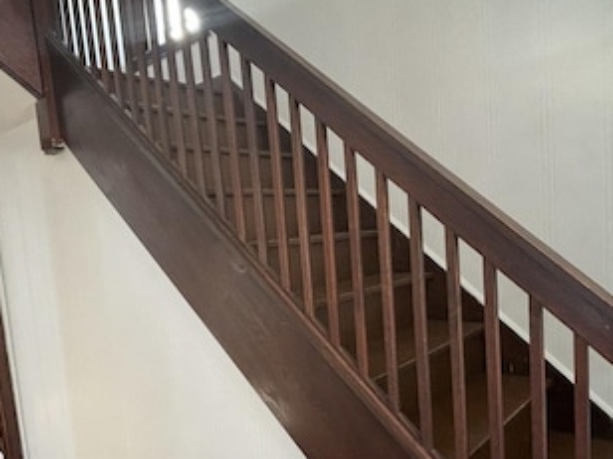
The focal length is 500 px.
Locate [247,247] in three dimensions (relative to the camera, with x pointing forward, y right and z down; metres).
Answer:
(1.48, -0.17, 0.07)

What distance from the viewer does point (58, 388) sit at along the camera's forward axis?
8.10ft

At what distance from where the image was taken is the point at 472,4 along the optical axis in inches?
81.8

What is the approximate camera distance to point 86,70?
6.54ft

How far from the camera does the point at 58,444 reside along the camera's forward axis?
8.26 feet

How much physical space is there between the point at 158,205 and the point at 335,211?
95 cm

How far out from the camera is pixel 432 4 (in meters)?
2.20

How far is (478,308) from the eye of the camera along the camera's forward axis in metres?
2.09

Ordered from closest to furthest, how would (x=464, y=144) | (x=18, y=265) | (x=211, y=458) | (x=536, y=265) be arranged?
(x=536, y=265), (x=211, y=458), (x=464, y=144), (x=18, y=265)

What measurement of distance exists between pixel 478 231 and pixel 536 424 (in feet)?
1.35

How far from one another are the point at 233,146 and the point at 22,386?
220 centimetres

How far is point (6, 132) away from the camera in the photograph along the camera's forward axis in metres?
2.62

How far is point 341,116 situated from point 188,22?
848mm

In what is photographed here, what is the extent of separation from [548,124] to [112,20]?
1638 millimetres

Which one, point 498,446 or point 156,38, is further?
point 156,38

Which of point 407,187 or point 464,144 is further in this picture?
point 464,144

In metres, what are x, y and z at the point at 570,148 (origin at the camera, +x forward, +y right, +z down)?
(1.84, 0.96, -0.28)

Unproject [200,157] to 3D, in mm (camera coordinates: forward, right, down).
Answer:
(1625, -337, -212)

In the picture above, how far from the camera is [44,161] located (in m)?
2.39

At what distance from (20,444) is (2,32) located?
7.30ft

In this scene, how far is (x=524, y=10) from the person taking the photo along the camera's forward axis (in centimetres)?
194

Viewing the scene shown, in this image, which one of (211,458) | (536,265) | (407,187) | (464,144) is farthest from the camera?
(464,144)

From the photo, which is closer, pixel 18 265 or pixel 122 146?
pixel 122 146
